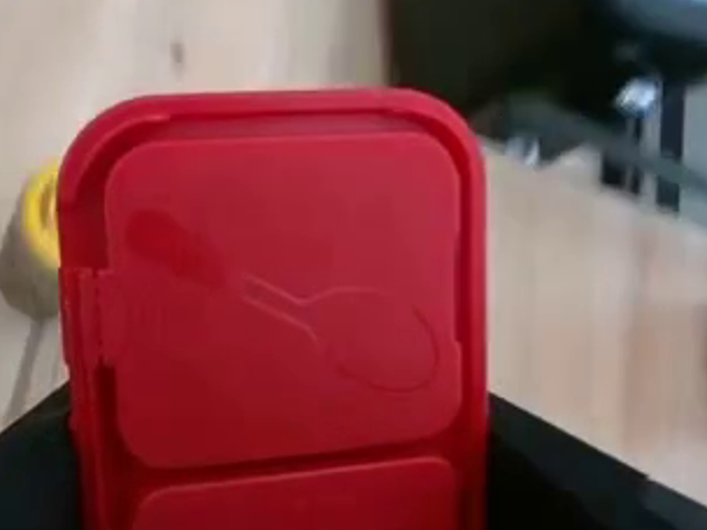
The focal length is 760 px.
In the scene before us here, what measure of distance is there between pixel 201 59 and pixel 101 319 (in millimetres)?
393

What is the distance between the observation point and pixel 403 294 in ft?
0.279

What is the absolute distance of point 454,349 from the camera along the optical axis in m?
0.088

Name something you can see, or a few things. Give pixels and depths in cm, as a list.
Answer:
- red tin (277, 382): 8.1 cm

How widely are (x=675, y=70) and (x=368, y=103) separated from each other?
390 mm

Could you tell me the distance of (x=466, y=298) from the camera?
0.088m

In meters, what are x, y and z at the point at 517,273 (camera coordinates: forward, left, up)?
(0.328, -0.065, -0.004)

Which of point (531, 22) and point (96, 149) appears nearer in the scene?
point (96, 149)

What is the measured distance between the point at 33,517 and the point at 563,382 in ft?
0.949

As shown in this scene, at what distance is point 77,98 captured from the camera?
0.395m

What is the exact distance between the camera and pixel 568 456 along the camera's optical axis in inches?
3.41

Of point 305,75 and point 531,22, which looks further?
point 305,75

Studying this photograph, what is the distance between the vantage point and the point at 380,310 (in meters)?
0.084

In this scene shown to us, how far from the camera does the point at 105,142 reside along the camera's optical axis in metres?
0.074

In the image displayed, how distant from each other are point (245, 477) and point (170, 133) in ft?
0.123

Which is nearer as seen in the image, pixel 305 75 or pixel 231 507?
pixel 231 507

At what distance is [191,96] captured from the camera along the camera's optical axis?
78mm

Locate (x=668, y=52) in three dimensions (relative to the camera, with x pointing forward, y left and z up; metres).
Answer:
(0.415, -0.154, 0.106)
